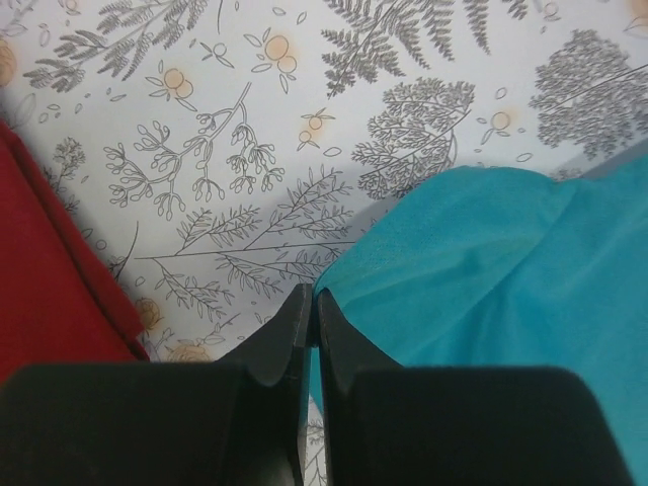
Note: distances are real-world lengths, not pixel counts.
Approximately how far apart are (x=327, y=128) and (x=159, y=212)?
0.342ft

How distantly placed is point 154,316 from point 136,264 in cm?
3.2

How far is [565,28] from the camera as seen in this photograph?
0.194m

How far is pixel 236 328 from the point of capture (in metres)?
0.229

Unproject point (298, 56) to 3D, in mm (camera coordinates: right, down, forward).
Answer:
(-9, -99, 205)

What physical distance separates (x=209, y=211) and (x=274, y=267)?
4.8 cm

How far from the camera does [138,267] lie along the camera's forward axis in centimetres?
22.8

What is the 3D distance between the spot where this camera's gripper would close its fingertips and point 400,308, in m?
0.054

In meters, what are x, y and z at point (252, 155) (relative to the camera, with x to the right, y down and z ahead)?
(-0.034, -0.049, 0.214)

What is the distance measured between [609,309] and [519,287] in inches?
1.83

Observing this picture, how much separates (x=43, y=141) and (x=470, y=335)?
253 millimetres

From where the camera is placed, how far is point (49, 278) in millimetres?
194

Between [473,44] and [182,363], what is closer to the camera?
[182,363]

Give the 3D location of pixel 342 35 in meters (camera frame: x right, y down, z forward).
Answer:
(0.014, -0.108, 0.202)

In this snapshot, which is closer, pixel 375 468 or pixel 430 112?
pixel 375 468

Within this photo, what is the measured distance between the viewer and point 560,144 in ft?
0.663

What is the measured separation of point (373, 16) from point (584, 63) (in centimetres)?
10.8

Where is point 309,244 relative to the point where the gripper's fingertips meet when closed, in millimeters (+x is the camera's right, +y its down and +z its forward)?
(-2, -19, 70)

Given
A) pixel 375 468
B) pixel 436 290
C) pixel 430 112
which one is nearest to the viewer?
pixel 375 468

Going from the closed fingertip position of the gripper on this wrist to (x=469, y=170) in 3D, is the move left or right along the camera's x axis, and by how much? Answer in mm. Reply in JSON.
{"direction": "right", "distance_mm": 75}

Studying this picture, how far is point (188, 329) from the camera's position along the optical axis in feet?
0.759

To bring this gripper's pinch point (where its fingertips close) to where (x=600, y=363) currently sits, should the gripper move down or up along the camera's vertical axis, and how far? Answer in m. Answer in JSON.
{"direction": "down", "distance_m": 0.041}

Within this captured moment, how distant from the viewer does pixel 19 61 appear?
8.51 inches

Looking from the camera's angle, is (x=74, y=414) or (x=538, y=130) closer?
(x=74, y=414)

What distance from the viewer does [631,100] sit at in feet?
0.646

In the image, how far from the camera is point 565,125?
201 mm

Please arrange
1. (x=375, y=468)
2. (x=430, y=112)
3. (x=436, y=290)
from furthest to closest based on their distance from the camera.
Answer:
(x=430, y=112)
(x=436, y=290)
(x=375, y=468)
